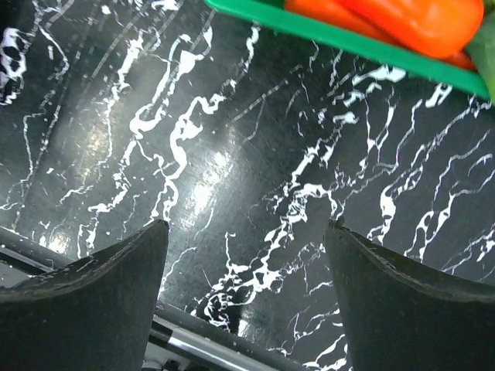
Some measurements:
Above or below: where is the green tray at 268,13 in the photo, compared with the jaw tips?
In the photo, the green tray at 268,13 is above the jaw tips.
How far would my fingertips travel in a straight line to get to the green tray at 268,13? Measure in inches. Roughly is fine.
The Euclidean distance from the gripper fingertips to the green tray at 268,13 is 6 inches.
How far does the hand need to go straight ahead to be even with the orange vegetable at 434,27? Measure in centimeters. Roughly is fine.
Along the gripper's pointing direction, the orange vegetable at 434,27 lies ahead of the fingertips by 12 centimeters.
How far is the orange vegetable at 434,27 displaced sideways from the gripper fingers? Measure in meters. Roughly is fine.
Laterally, the orange vegetable at 434,27 lies away from the gripper tips by 0.12 meters to the right.
